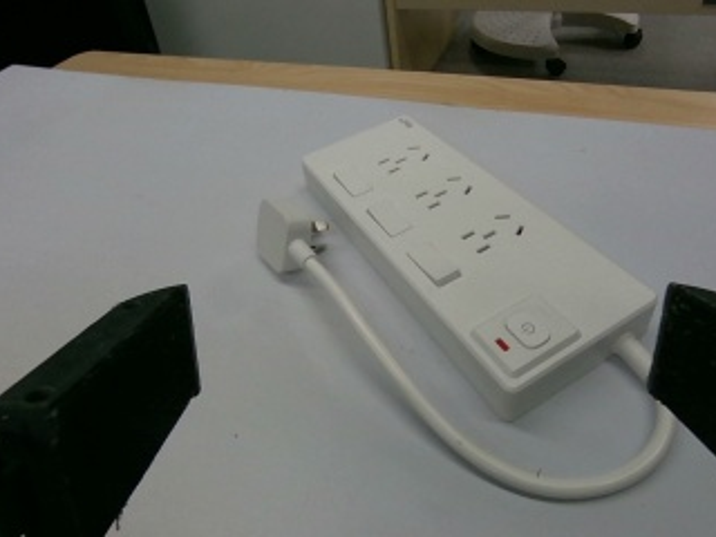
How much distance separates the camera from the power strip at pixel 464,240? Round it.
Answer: 0.25 m
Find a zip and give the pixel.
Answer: No zip in view, so I can't say.
